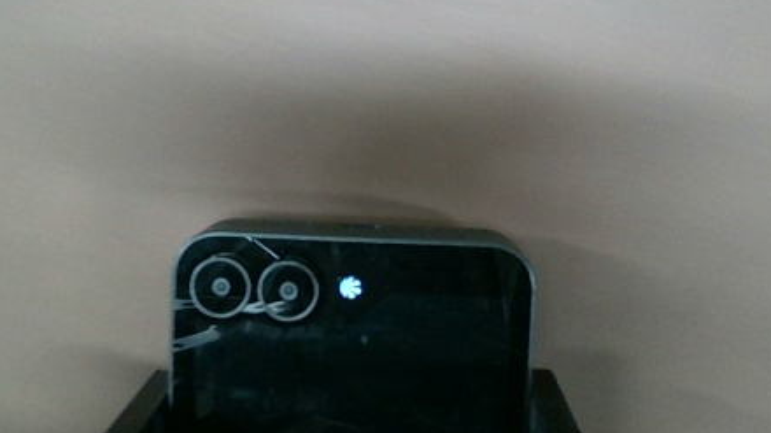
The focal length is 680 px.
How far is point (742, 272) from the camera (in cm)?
15.2
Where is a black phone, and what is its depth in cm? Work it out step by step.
Pixel: (351, 358)
Endpoints: (170, 386), (528, 386)
Size in the image = 528 - 170 = 358 px
Physical size: about 6.9 cm
Distance = focal length * physical size / size in the image = 680 * 6.9 / 358 = 13.1 cm
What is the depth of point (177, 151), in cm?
15.7
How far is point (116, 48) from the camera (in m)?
0.154
